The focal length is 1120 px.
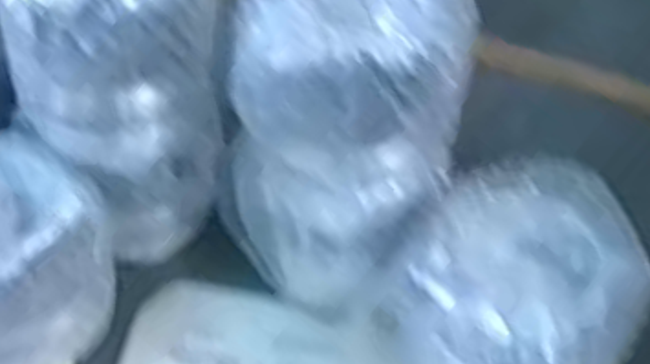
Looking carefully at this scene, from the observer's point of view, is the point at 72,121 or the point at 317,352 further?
the point at 317,352

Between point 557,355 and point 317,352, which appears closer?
point 557,355

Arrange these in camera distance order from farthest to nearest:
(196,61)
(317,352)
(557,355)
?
(317,352)
(196,61)
(557,355)

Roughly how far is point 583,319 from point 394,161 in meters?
0.13

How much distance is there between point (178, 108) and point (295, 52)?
0.370ft

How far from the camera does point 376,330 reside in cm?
65.7

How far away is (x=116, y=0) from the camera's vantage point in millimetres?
575

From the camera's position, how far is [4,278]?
604 millimetres

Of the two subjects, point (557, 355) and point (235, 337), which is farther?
point (235, 337)

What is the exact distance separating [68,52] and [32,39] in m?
0.03

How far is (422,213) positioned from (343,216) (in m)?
0.05

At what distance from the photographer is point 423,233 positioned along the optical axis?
2.051ft

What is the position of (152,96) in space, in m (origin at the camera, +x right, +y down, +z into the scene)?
(-0.097, -0.049, 0.630)

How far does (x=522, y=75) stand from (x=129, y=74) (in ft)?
1.08

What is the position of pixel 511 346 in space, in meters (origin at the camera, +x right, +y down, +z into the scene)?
(0.094, 0.083, 0.571)

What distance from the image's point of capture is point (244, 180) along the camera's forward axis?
0.67 m

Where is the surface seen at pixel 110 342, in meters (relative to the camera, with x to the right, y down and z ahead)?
(-0.133, 0.100, 0.689)

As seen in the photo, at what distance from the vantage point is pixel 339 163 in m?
0.59

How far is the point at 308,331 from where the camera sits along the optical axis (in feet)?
2.33

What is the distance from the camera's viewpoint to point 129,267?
72.3 centimetres

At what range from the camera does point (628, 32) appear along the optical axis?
34.73 inches

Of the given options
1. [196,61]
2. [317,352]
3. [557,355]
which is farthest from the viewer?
[317,352]

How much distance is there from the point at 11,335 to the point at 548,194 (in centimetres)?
31.7
